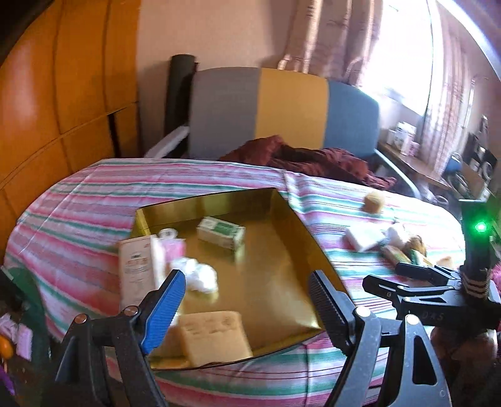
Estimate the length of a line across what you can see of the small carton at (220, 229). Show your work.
True size ~ 4.1 cm
Edge pixels: (216, 244), (224, 220)
Size in pixels = sqrt((224 - 216)**2 + (244 - 220)**2) = 25 px
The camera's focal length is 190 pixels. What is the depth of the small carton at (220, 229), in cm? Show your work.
Depth = focal length * true size / size in pixels = 190 * 4.1 / 25 = 31.2 cm
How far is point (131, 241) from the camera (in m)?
0.218
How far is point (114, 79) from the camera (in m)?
0.717
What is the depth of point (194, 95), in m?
0.883
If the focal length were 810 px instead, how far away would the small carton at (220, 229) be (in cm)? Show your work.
Depth = focal length * true size / size in pixels = 810 * 4.1 / 25 = 132.8 cm
